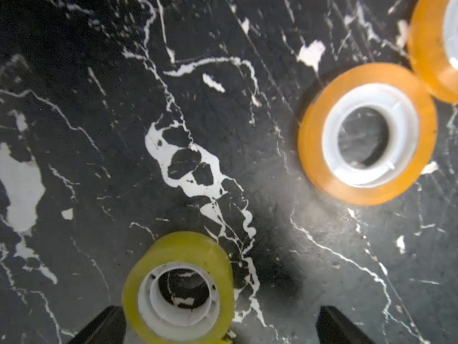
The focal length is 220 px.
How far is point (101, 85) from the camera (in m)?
0.097
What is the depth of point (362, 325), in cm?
11.4
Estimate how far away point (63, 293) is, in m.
0.115
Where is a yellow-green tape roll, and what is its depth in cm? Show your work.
Position in the image: (179, 330)
Edges: (122, 297), (233, 287)
Span in pixels = √((233 - 122)² + (297 - 287)²) = 111 px
Physical span ≈ 4.8 cm
Distance from the camera = focal length · physical span / span in pixels = 220 · 4.8 / 111 = 9.5 cm
